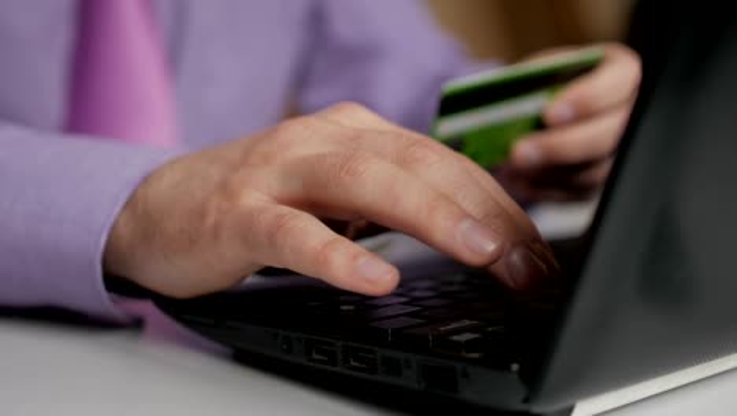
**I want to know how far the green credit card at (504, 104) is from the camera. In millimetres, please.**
640 mm

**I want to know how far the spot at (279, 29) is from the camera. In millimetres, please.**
871 mm

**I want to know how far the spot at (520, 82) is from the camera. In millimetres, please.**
632 mm

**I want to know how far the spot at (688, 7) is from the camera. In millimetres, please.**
318 mm

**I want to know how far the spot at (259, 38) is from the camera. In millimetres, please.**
845 mm

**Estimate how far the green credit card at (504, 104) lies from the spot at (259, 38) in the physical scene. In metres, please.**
0.246 m

